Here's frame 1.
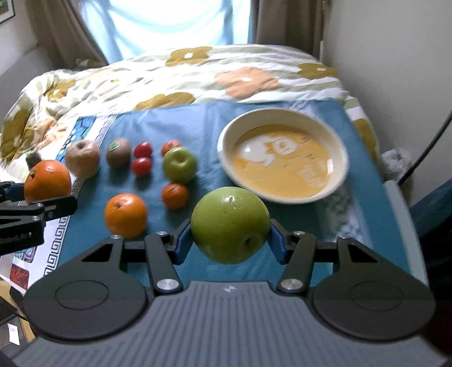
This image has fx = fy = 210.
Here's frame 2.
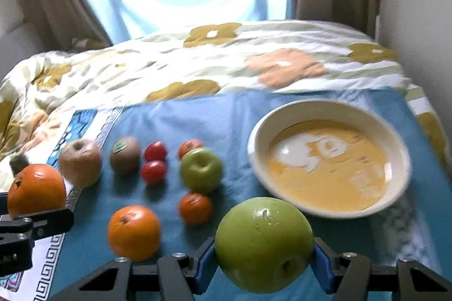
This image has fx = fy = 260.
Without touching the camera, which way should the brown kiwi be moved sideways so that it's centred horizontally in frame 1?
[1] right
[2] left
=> 1
